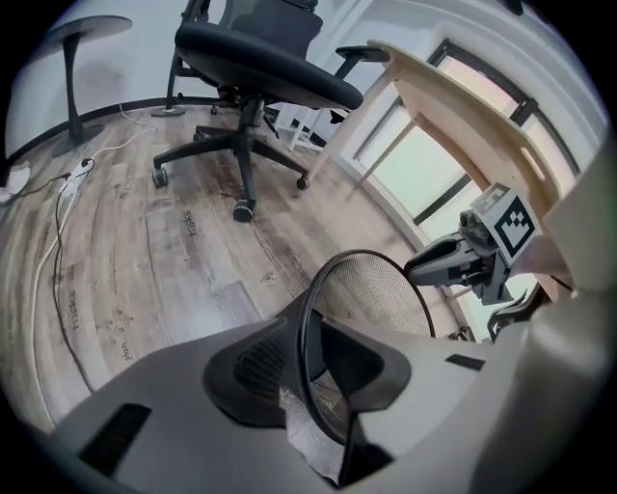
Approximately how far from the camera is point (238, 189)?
523 mm

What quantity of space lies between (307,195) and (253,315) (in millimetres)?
597

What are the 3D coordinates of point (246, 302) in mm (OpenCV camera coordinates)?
(-147, 135, 330)

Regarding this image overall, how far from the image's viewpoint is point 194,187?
0.43 meters

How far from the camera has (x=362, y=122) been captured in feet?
3.43

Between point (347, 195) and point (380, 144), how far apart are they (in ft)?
2.87

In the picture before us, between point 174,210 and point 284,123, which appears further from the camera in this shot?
point 284,123

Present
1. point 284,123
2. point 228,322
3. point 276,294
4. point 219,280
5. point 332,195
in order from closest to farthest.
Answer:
point 228,322
point 219,280
point 276,294
point 332,195
point 284,123

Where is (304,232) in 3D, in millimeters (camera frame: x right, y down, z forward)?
(-8, -60, 556)

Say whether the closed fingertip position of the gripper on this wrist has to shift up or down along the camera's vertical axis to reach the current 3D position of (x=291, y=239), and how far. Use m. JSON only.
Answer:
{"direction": "up", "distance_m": 0.081}

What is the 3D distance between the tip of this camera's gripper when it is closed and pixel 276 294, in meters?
0.29

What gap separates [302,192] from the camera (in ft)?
2.33

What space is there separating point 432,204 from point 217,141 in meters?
1.57

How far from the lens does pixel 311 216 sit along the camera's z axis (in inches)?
24.97

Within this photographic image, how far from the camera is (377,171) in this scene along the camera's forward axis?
1335 mm

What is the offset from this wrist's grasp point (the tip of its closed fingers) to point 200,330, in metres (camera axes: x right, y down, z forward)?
(-0.237, 0.126, 0.138)

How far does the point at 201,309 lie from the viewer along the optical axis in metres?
0.27

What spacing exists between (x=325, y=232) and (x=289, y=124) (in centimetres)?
142.1

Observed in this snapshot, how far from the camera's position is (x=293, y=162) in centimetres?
61.3

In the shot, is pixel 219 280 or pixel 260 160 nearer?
pixel 219 280

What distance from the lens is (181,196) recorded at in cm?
39.0

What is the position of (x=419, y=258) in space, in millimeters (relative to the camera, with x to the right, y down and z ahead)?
(178, 16, 194)

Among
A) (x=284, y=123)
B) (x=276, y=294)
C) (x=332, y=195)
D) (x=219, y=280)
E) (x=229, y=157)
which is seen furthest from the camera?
(x=284, y=123)

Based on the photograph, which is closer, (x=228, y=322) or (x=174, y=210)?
(x=228, y=322)

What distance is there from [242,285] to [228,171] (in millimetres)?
517

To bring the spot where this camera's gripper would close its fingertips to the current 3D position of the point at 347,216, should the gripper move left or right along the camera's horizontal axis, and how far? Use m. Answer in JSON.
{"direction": "right", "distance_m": 0.223}

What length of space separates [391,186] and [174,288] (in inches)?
67.36
